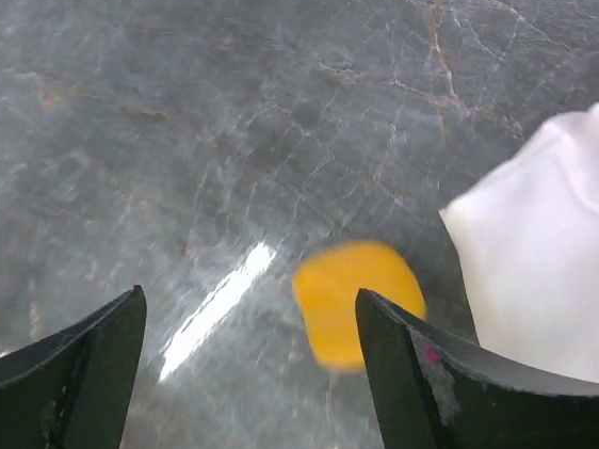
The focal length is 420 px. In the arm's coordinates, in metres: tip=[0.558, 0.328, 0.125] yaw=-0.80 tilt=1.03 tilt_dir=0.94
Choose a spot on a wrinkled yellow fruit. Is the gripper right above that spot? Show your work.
Wrinkled yellow fruit: pixel (329, 278)
Spot straight below the gripper: (300, 299)
Gap right in the image ≈ 0.021 m
Gap up in the image ≈ 0.010 m
Image right, in the arm's axes = (cos(yaw), sin(yaw)) = (cos(-0.80), sin(-0.80)) = (0.697, -0.717)
Image up, in the arm's axes = (-sin(yaw), cos(yaw)) = (0.717, 0.697)
Move = gap right * image right + gap up * image up = 0.021 * (0.697, -0.717) + 0.010 * (0.717, 0.697) = (0.022, -0.008) m
New position = tip + move = (0.558, 0.328) + (0.022, -0.008) = (0.580, 0.320) m
Length of the move = sqrt(0.022^2 + (-0.008)^2) = 0.023 m
Lined up (within 0.02 m)? 0.023 >= 0.02, so no
